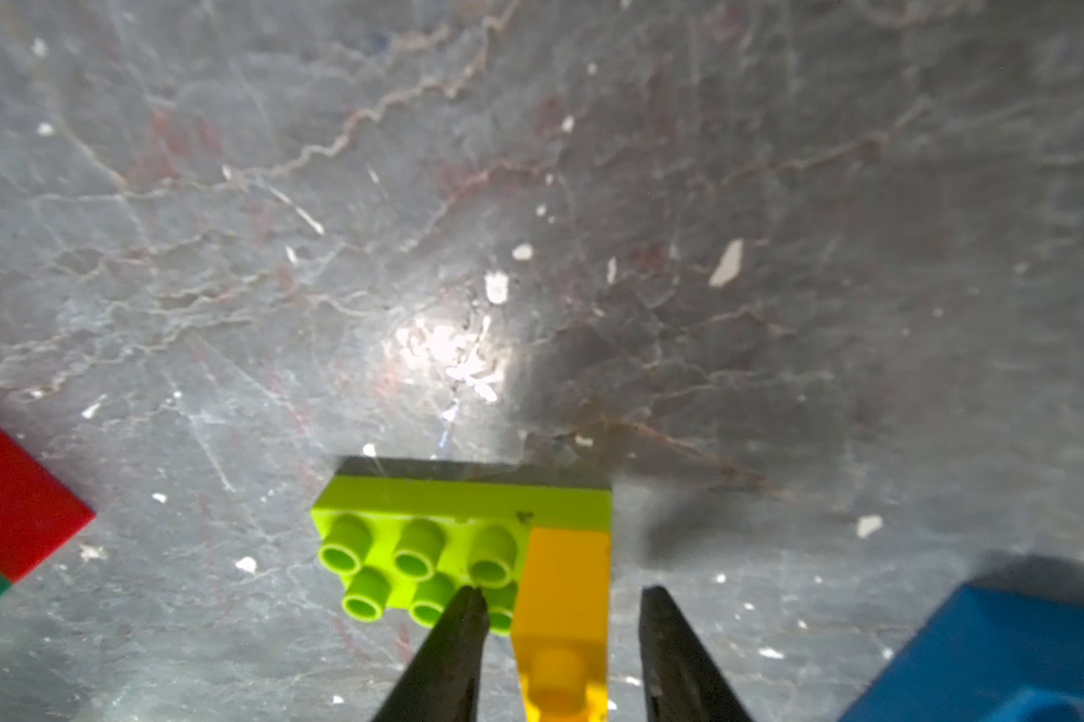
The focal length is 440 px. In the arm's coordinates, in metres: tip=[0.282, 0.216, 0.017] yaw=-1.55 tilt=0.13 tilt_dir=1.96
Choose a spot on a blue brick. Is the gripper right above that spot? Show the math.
Blue brick: at (1016, 670)
Going straight down, the gripper lands at: (572, 605)
Offset right in the picture ≈ 0.083 m
Offset up in the picture ≈ 0.003 m
Picture right, in the arm's axes = (cos(yaw), sin(yaw)) = (cos(-1.55), sin(-1.55)) = (0.021, -1.000)
Picture up, in the arm's axes = (-sin(yaw), cos(yaw)) = (1.000, 0.021)
Move = offset right · picture right + offset up · picture up = 0.083 · (0.021, -1.000) + 0.003 · (1.000, 0.021) = (0.005, -0.083) m
Goal = tip + move = (0.282, 0.216) + (0.005, -0.083) = (0.287, 0.133) m
Distance to move = √(0.005² + (-0.083)²) = 0.083 m
Lined up (within 0.02 m)? 0.083 ≥ 0.02, so no
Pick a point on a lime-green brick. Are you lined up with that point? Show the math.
Lime-green brick: at (414, 539)
Going straight down, the gripper lands at: (572, 605)
Offset right in the picture ≈ -0.033 m
Offset up in the picture ≈ 0.016 m
Picture right, in the arm's axes = (cos(yaw), sin(yaw)) = (cos(-1.55), sin(-1.55)) = (0.021, -1.000)
Picture up, in the arm's axes = (-sin(yaw), cos(yaw)) = (1.000, 0.021)
Move = offset right · picture right + offset up · picture up = -0.033 · (0.021, -1.000) + 0.016 · (1.000, 0.021) = (0.015, 0.033) m
Goal = tip + move = (0.282, 0.216) + (0.015, 0.033) = (0.297, 0.249) m
Distance to move = √(0.015² + 0.033²) = 0.036 m
Lined up (within 0.02 m)? 0.036 ≥ 0.02, so no
